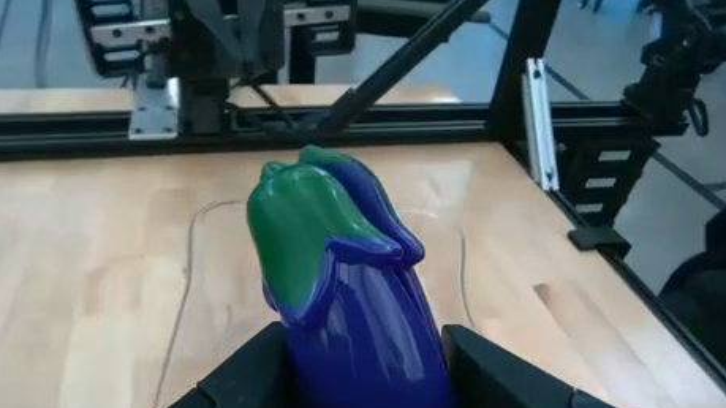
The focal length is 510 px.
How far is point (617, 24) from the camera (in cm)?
378.5
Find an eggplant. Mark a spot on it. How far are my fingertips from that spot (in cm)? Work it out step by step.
Where the fingertips would meet: pixel (375, 352), depth ~ 11.0 cm
Eggplant: pixel (363, 367), depth ~ 8.6 cm
Ahead = object depth - fingertip depth = 8.6 - 11.0 = -2.4 cm
Right of the fingertips ~ -0.4 cm
Down from the fingertips ~ -0.2 cm
Straight-line distance = sqrt(ahead**2 + right**2 + down**2) = sqrt((-2.4)**2 + (-0.4)**2 + (-0.2)**2) = 2.4 cm
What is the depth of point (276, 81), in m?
0.746
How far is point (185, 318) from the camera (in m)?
0.392
